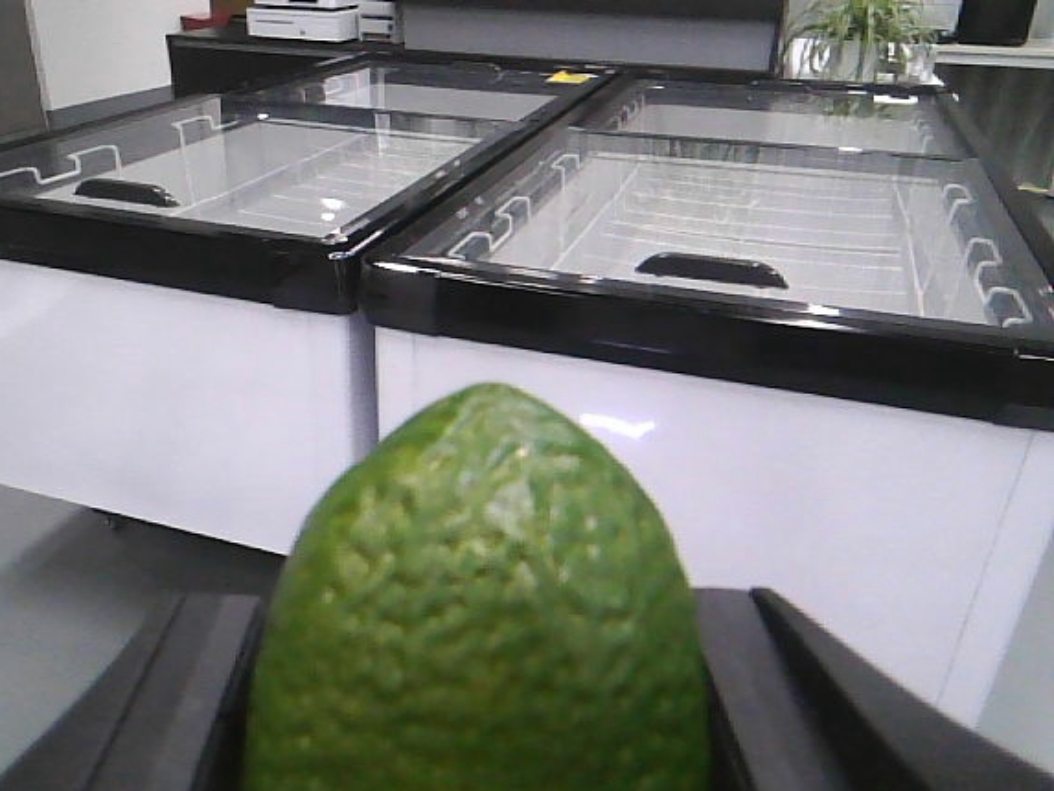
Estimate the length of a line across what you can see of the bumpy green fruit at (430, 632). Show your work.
Physical size ≈ 4.9 cm
Endpoints: (263, 632), (698, 632)
Size in pixels = 698 − 263 = 435 px
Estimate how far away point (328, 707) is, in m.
0.092
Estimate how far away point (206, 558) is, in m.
1.932
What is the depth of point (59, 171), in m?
1.633
